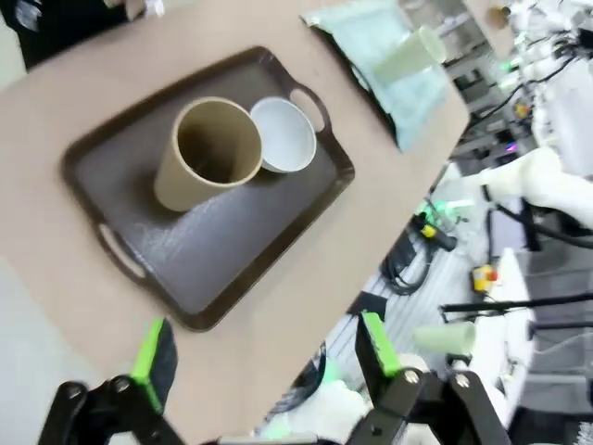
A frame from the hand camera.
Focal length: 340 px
Estimate how far the brown tray at (232,249) lies from the surface at (464,308) in the physical scene.
62.6 cm.
Say the depth of the surface at (42,220).
32.8 cm.
How far is the brown tray at (232,249) from me, looking through this camera?
45.8 cm.
In three-dimensional space, how far apart are the surface at (561,217) and the surface at (42,220)?
376.7 cm.
